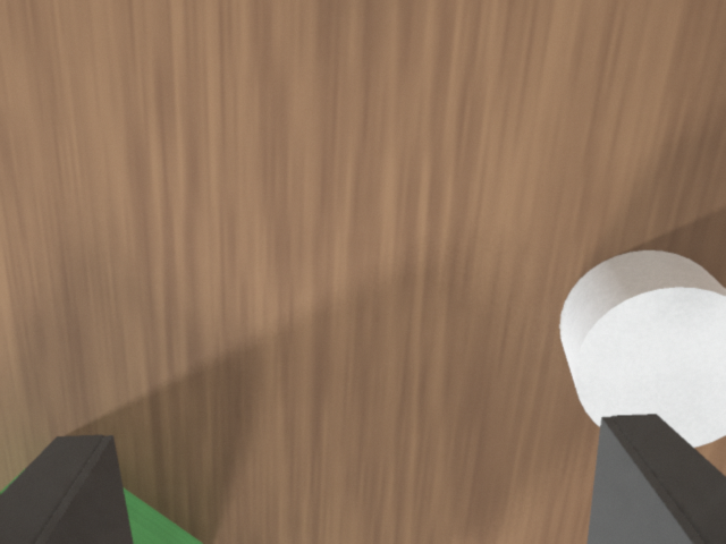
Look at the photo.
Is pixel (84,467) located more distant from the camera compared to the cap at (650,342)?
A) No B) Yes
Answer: A
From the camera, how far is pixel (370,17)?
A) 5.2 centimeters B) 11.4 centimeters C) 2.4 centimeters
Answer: B
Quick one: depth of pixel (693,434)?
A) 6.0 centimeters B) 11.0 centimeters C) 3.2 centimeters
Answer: B
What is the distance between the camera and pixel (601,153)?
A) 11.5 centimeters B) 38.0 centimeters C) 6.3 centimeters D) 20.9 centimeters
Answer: A
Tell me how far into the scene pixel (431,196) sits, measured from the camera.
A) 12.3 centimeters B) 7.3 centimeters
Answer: A
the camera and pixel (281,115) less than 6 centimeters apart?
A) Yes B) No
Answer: B
